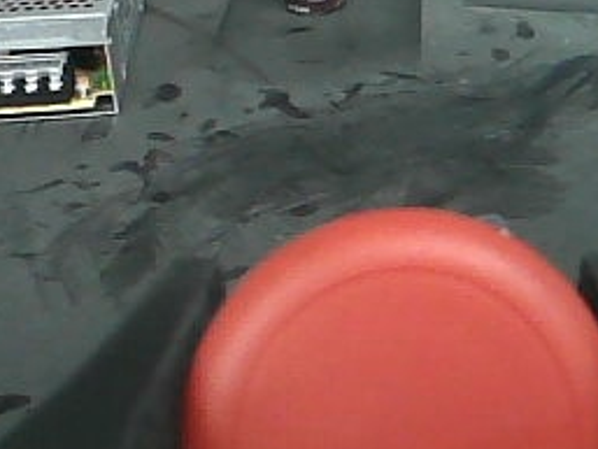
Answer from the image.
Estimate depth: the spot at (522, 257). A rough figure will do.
around 99 millimeters

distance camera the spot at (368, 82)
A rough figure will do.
around 489 millimeters

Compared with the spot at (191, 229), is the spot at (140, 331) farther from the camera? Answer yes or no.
no

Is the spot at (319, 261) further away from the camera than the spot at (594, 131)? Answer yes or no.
no

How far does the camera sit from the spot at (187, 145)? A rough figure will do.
around 460 millimeters

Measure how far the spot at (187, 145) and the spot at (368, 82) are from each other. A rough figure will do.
around 84 millimeters

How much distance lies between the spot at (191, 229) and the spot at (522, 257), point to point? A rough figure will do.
around 324 millimeters

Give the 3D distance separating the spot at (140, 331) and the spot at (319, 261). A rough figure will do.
around 17 millimeters

